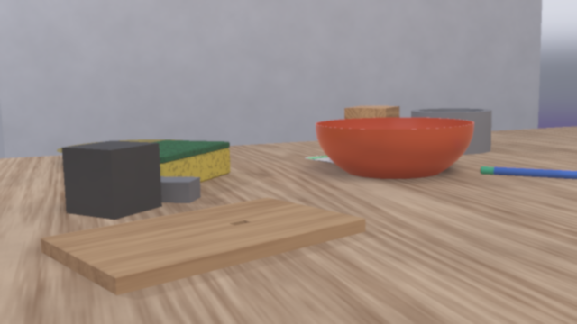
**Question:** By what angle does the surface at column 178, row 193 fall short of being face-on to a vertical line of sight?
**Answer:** Roughly 90°

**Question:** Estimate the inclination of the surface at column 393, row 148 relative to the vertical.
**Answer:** Roughly 19°

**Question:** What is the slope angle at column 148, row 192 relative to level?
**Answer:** Roughly 90°

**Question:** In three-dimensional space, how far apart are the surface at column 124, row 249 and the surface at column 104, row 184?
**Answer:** Roughly 11.5 centimetres

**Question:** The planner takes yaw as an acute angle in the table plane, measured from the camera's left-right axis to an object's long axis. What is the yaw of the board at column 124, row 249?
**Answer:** Roughly 40°

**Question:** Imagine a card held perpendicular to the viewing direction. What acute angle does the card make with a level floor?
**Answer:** Roughly 82°

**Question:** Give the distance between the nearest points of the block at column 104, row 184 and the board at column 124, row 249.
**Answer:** Roughly 4.5 centimetres

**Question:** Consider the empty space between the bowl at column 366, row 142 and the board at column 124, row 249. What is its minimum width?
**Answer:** Roughly 12.4 centimetres

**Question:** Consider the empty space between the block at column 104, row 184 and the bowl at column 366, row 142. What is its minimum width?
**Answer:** Roughly 16.5 centimetres

